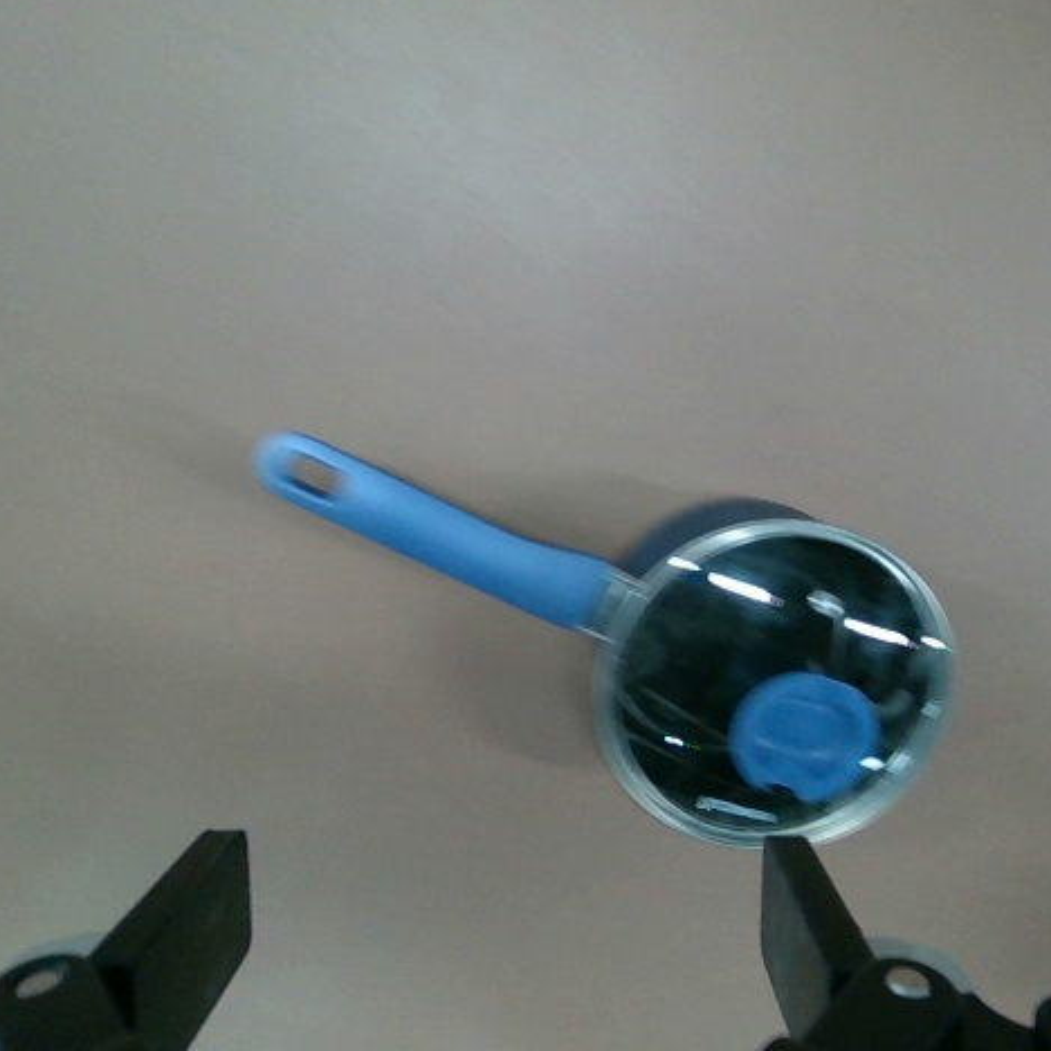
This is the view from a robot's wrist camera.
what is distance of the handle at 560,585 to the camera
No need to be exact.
Close to 41 cm.
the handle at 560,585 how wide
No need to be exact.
My estimate is 3 cm.
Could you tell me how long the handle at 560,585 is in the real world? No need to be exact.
Looks like 17 cm.
